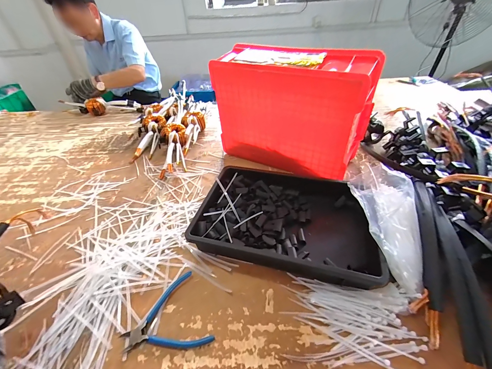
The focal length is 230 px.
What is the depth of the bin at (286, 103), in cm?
63.5
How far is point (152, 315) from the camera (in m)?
0.39
